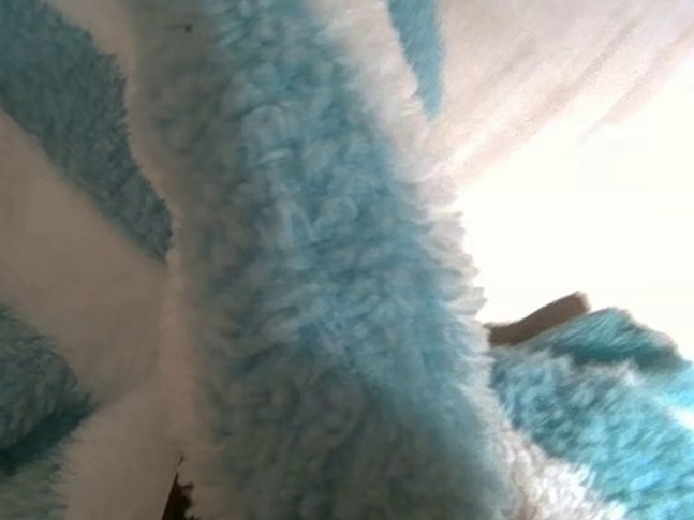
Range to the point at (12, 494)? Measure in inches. 4.2 in
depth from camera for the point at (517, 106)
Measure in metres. 0.195 m
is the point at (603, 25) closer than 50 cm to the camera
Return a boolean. true
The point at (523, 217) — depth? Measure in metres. 0.197 m
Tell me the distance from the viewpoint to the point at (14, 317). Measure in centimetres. 12.3 cm
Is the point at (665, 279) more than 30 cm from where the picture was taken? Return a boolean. false
